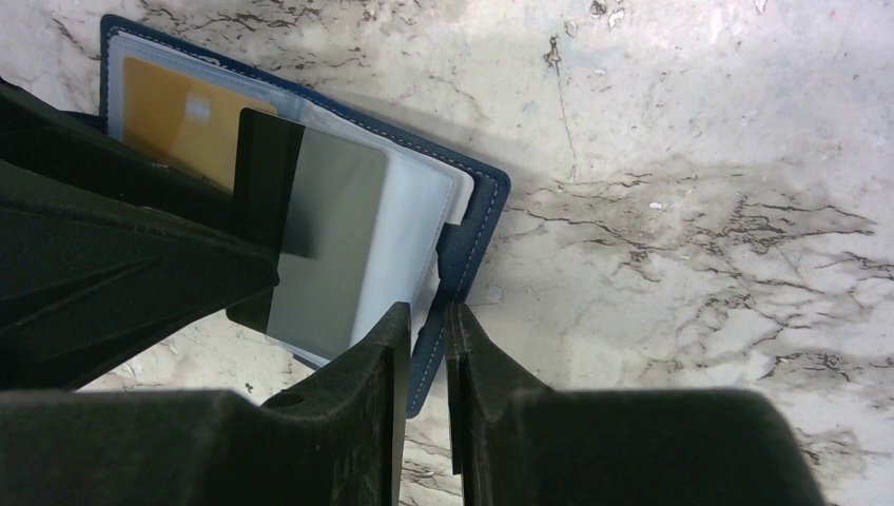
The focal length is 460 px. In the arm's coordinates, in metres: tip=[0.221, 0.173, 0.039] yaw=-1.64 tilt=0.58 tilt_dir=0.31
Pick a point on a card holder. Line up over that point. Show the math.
Card holder: at (461, 245)
Where the gripper would land: (438, 297)
Gap right in the image ~ 0.008 m
Gap up in the image ~ 0.020 m
Image right, in the arm's axes = (cos(yaw), sin(yaw)) = (cos(-1.64), sin(-1.64)) = (-0.069, -0.998)
Image up, in the arm's axes = (-sin(yaw), cos(yaw)) = (0.998, -0.069)
Move = gap right * image right + gap up * image up = 0.008 * (-0.069, -0.998) + 0.020 * (0.998, -0.069) = (0.019, -0.009) m
Goal = tip + move = (0.221, 0.173) + (0.019, -0.009) = (0.240, 0.164) m
Length of the move = sqrt(0.019**2 + (-0.009)**2) = 0.021 m
Lined up before the move (within 0.02 m)? 0.021 >= 0.02, so no
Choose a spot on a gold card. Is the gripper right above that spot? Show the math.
Gold card: at (181, 111)
Where the gripper would land: (438, 297)
Gap right in the image ~ -0.092 m
Gap up in the image ~ 0.063 m
Image right, in the arm's axes = (cos(yaw), sin(yaw)) = (cos(-1.64), sin(-1.64)) = (-0.069, -0.998)
Image up, in the arm's axes = (-sin(yaw), cos(yaw)) = (0.998, -0.069)
Move = gap right * image right + gap up * image up = -0.092 * (-0.069, -0.998) + 0.063 * (0.998, -0.069) = (0.069, 0.087) m
Goal = tip + move = (0.221, 0.173) + (0.069, 0.087) = (0.290, 0.260) m
Length of the move = sqrt(0.069**2 + 0.087**2) = 0.111 m
Lined up (within 0.02 m)? 0.111 >= 0.02, so no
